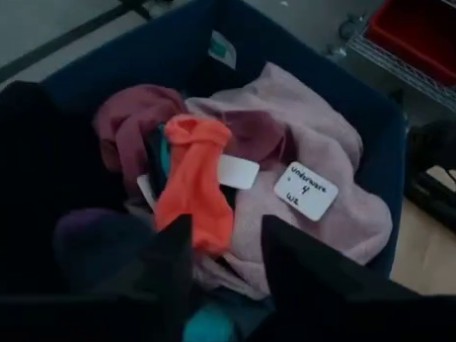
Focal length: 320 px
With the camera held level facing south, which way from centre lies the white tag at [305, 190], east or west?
west
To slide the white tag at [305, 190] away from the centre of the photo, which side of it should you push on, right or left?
left
